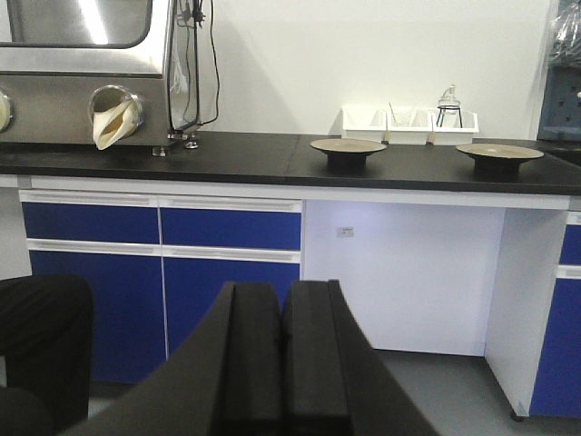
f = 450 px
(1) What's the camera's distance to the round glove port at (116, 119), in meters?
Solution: 1.288 m
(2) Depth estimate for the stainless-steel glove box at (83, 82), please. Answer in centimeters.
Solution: 128.2 cm
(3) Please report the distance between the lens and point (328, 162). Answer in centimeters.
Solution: 130.8 cm
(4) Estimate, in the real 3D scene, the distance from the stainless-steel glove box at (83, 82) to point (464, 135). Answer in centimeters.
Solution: 124.2 cm
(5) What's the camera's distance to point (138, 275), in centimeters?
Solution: 126.9 cm
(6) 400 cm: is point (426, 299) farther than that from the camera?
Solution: No
